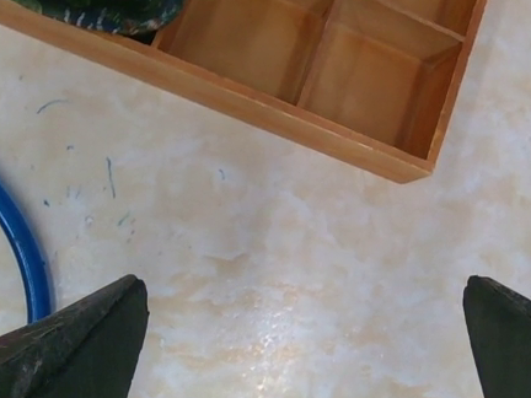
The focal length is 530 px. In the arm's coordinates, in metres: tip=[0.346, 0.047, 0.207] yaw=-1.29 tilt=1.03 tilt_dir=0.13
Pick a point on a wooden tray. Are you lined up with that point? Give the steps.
Wooden tray: at (317, 53)
Going straight down, the gripper lands at: (240, 284)
Error right in the image ≈ 0.036 m
Error up in the image ≈ 0.132 m
Image right, in the arm's axes = (cos(yaw), sin(yaw)) = (cos(-1.29), sin(-1.29)) = (0.277, -0.961)
Image up, in the arm's axes = (-sin(yaw), cos(yaw)) = (0.961, 0.277)
Move = error right × image right + error up × image up = 0.036 × (0.277, -0.961) + 0.132 × (0.961, 0.277) = (0.137, 0.002) m
Goal = tip + move = (0.346, 0.047) + (0.137, 0.002) = (0.483, 0.049) m
Length of the move = √(0.137² + 0.002²) = 0.137 m
Lined up (within 0.02 m)? 0.137 ≥ 0.02, so no
